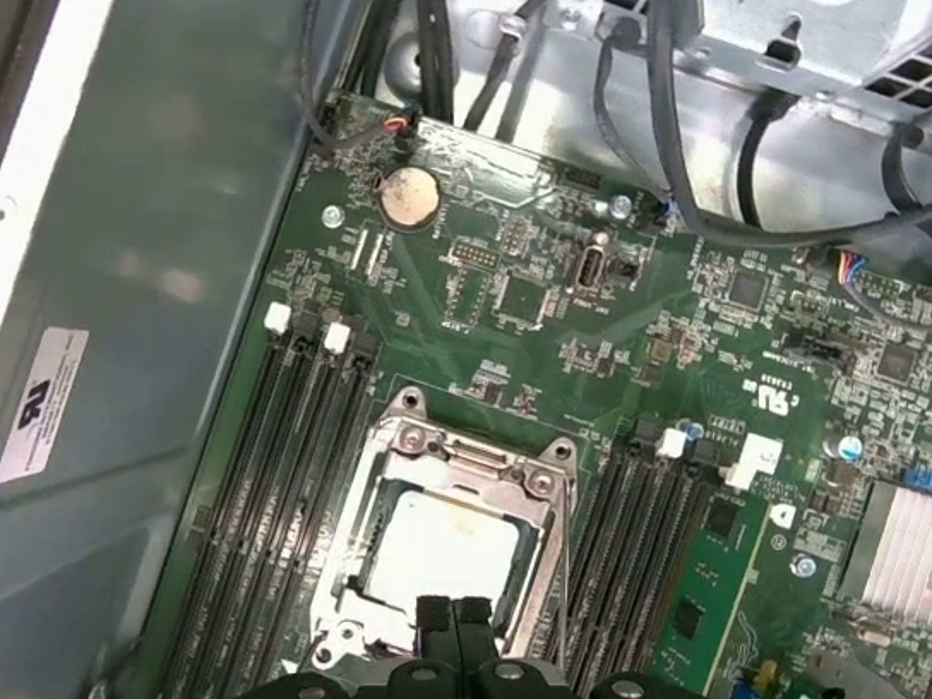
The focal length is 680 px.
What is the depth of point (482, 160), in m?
0.238
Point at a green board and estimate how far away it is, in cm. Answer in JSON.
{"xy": [523, 358], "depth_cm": 23.7}
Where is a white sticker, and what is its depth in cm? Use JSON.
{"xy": [53, 370], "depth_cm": 12.8}
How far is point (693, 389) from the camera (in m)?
0.237
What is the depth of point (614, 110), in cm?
25.2
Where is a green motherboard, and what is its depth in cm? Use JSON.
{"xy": [744, 425], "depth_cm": 23.6}
